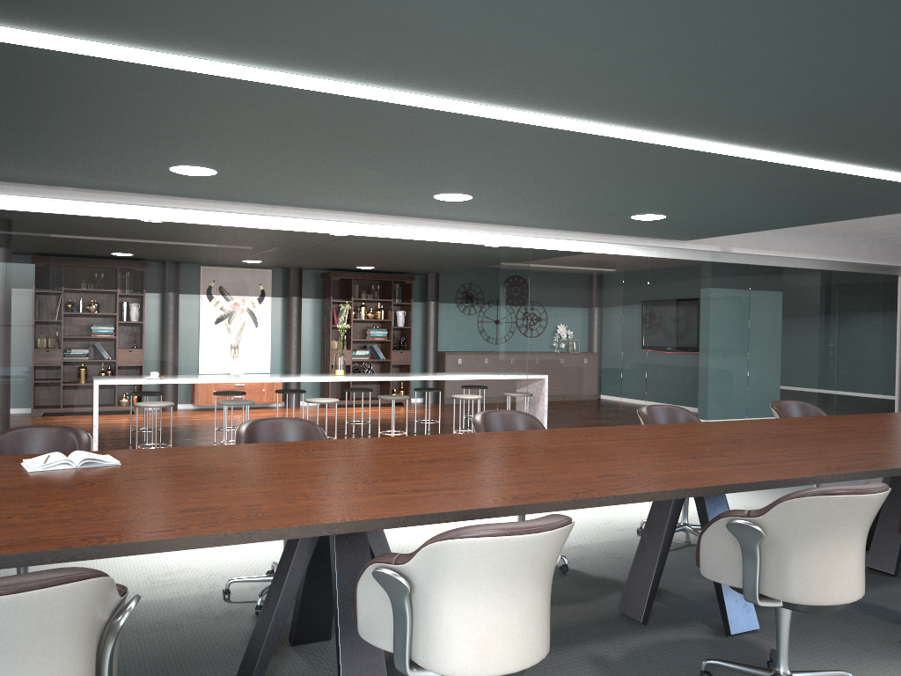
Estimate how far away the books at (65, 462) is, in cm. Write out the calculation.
Edge pixels: (21, 464), (112, 456)
Actual size ≈ 31.3 cm
Size in the image = sqrt((112 - 21)^2 + (464 - 456)^2) = 91 px
Focal length ≈ 780 px
Distance from the camera = focal length * actual size / size in the image = 780 * 31.3 / 91 = 268.3 cm
